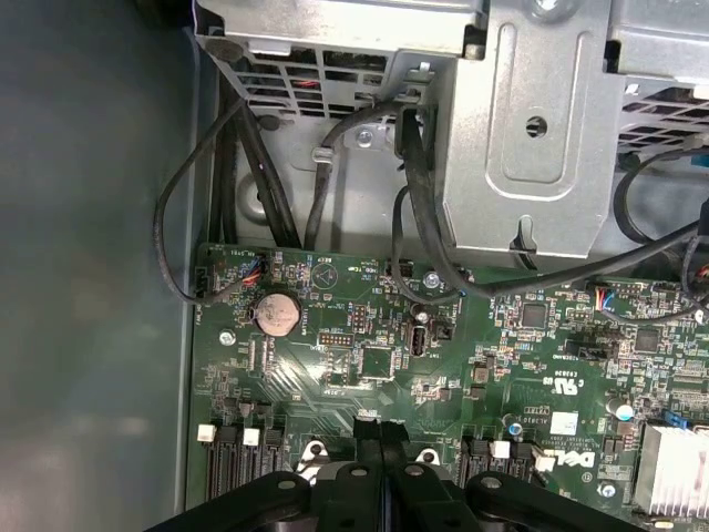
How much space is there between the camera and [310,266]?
0.210m

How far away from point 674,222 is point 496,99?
0.166m

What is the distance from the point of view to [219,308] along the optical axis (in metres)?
0.211

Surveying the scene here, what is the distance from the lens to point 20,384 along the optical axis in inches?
3.87

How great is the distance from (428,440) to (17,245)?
19.1 cm

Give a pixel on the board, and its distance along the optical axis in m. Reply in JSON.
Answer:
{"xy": [367, 367], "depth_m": 0.216}

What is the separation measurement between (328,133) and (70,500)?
0.567 feet

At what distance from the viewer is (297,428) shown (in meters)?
0.218

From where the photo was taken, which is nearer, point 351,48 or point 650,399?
point 351,48

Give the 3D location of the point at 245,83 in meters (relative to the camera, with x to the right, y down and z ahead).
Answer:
(-0.041, -0.072, 0.167)

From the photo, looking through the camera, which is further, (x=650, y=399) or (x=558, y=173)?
(x=650, y=399)

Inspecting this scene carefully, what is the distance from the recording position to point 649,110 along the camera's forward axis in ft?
0.518

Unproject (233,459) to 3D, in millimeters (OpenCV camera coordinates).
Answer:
(-59, 92, 215)

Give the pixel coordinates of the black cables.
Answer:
(422, 222)

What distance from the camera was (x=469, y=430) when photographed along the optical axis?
22.0 centimetres

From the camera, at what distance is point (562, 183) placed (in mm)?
126

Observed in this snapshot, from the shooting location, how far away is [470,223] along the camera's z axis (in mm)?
126

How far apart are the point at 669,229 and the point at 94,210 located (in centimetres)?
26.0

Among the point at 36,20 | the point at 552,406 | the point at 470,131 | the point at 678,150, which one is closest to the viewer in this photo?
the point at 36,20
